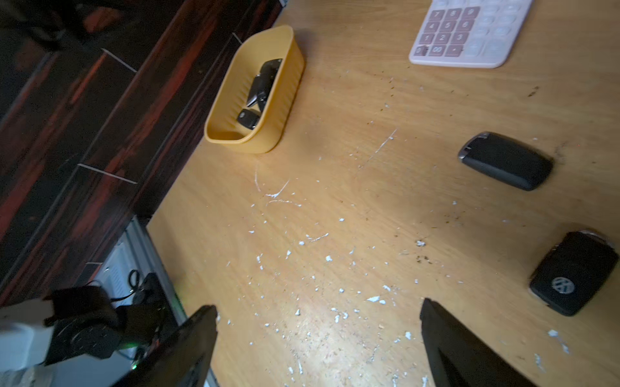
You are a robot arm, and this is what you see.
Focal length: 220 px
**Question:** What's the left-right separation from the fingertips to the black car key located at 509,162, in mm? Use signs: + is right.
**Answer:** 196

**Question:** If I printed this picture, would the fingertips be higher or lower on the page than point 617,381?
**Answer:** higher

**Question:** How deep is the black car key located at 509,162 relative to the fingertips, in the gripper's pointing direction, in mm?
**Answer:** 148

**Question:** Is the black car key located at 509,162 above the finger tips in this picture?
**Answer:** yes

